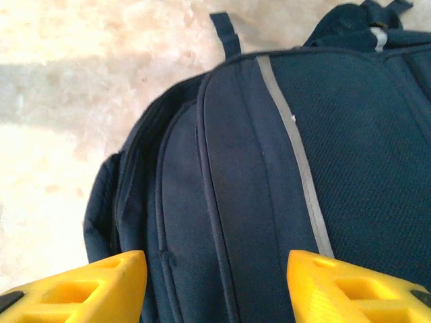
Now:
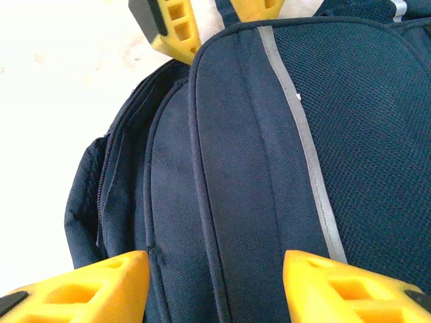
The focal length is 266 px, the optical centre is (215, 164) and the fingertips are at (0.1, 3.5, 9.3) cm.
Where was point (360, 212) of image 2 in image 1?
[346, 220]
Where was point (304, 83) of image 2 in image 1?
[298, 106]
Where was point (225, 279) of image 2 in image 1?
[230, 278]
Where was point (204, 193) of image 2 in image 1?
[213, 203]
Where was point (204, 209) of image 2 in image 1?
[213, 216]
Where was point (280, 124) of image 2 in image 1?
[277, 143]
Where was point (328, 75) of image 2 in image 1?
[318, 100]
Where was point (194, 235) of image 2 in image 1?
[203, 239]
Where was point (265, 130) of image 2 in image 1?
[265, 148]
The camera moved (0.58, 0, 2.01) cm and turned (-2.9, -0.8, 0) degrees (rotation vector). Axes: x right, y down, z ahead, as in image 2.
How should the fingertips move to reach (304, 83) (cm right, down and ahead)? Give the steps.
Match in image 1: (298, 106)
Lens distortion: small
Without the rotation = (298, 106) rotated by (2.9, 0.8, 0) degrees = (303, 91)
Disparity in y = 91 − 83 = 8 px, too small to triangulate
Depth ≈ 15.6 cm
Right of the camera = (x − centre x) × depth ÷ focal length = (304 − 215) × 15.6 ÷ 266 = 5.2 cm
Down from the camera = (y − centre y) × depth ÷ focal length = (83 − 164) × 15.6 ÷ 266 = -4.8 cm
From the fingertips = (right, down, depth) − fingertips = (5.2, -4.8, 15.6) − (0.1, 3.5, 9.3) = (5.1, -8.3, 6.3) cm
Between the fingers? no
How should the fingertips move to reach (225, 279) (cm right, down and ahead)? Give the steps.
Match in image 1: (230, 278)
Lens distortion: small
Without the rotation = (230, 278) rotated by (2.9, 0.8, 0) degrees = (233, 262)
Disparity in y = 262 − 279 = -17 px
Pixels from centre = 262 − 164 = 98 px
Depth = (focal length × move down − pixels from centre × move ahead) ÷ disparity = (266 × 0 − 98 × 2.01) ÷ (-17) = (0 − 196.98) ÷ (-17) = -196.98 ÷ (-17) = 11.6 cm
Right of the camera = (x − centre x) × depth ÷ focal length = (225 − 215) × 11.6 ÷ 266 = 0.4 cm
Down from the camera = (y − centre y) × depth ÷ focal length = (279 − 164) × 11.6 ÷ 266 = 5.0 cm
From the fingertips = (right, down, depth) − fingertips = (0.4, 5.0, 11.6) − (0.1, 3.5, 9.3) = (0.3, 1.5, 2.3) cm
Between the fingers? no
